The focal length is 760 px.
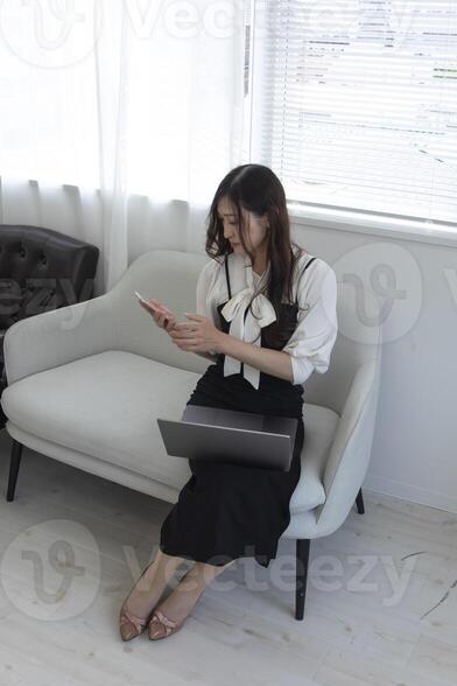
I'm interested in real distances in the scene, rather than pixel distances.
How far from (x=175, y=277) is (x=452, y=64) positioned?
121 centimetres

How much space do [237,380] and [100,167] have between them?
1.23 meters

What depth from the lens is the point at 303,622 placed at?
7.22 ft

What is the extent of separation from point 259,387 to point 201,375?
615mm

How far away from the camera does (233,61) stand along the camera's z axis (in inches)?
104

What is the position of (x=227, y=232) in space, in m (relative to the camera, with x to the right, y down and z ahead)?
(0.00, -0.31, 2.17)

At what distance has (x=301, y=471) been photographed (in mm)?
2166

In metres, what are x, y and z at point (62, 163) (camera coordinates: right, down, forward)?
(-0.69, -0.75, 3.19)

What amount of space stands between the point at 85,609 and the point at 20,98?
81.7 inches

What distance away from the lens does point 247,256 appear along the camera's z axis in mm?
2212

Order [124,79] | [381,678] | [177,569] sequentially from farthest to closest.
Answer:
1. [124,79]
2. [177,569]
3. [381,678]

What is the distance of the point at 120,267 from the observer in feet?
10.0

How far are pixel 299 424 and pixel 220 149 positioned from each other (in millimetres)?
1099

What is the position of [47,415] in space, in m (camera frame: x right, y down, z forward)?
(-0.57, 0.23, 2.47)

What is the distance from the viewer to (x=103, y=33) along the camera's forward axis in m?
2.87

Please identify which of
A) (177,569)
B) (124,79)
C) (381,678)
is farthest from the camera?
(124,79)

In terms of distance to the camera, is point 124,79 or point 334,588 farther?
point 124,79

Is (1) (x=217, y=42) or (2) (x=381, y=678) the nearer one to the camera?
(2) (x=381, y=678)

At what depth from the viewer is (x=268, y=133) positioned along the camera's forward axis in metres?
2.79

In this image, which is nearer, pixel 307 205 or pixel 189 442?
pixel 189 442

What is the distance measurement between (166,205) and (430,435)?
1317 millimetres

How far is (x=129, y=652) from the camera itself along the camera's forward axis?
2.08 metres

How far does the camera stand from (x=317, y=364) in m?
2.19
